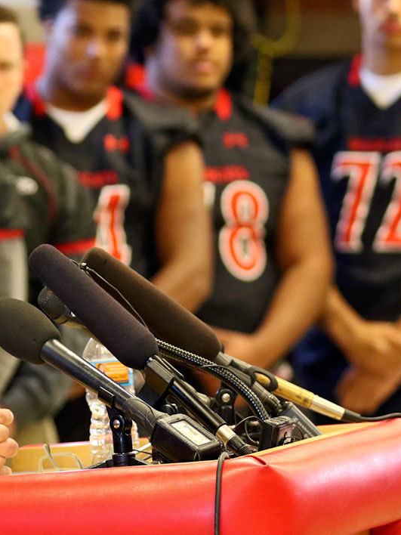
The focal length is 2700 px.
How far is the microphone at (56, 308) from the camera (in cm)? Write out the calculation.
Opposite edges: (42, 288), (73, 321)
Actual size across the line of sight ≈ 5.9 cm
Size in pixels = √((73 - 42)² + (321 - 288)²) = 45 px
Depth = focal length × actual size / size in pixels = 2700 × 5.9 / 45 = 354.0 cm
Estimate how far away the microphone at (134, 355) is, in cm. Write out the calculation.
Opposite edges: (35, 250), (247, 453)
Actual size across the line of sight ≈ 35.8 cm
Size in pixels = √((247 - 35)² + (453 - 250)²) = 294 px
Depth = focal length × actual size / size in pixels = 2700 × 35.8 / 294 = 328.8 cm
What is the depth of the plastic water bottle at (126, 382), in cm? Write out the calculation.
Opposite edges: (91, 338), (100, 463)
Actual size across the line of sight ≈ 20.5 cm
Size in pixels = √((100 - 91)² + (463 - 338)²) = 125 px
Depth = focal length × actual size / size in pixels = 2700 × 20.5 / 125 = 442.8 cm
